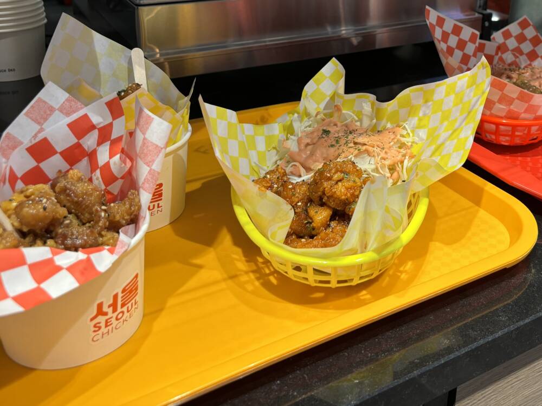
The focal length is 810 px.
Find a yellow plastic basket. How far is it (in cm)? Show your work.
Position in the image: (335, 264)
Opposite edges: (264, 256), (412, 238)
Span in the image = √((412 - 264)² + (256 - 238)²) = 149 px
Actual span ≈ 14.3 cm
Distance = focal length × actual span / span in the image = 810 × 14.3 / 149 = 77.7 cm
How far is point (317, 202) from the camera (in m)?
0.830
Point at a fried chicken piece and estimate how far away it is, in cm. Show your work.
Position in the image: (321, 237)
Opposite edges: (286, 244), (347, 228)
Span in the image = √((347 - 286)² + (244 - 228)²) = 63 px
Actual span ≈ 6.3 cm
Distance = focal length × actual span / span in the image = 810 × 6.3 / 63 = 81.0 cm
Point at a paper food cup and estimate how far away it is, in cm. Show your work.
Position in the image: (170, 185)
Opposite edges: (158, 228), (188, 124)
Span in the image = √((188 - 158)² + (228 - 124)²) = 108 px
Actual span ≈ 11.8 cm
Distance = focal length × actual span / span in the image = 810 × 11.8 / 108 = 88.5 cm
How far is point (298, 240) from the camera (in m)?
0.809
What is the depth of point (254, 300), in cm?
79.5
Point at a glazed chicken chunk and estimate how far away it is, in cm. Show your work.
Position in the image: (337, 184)
Opposite edges: (310, 194), (362, 175)
Span in the image = √((362 - 310)² + (194 - 175)²) = 55 px
Actual span ≈ 5.6 cm
Distance = focal length × actual span / span in the image = 810 × 5.6 / 55 = 82.5 cm
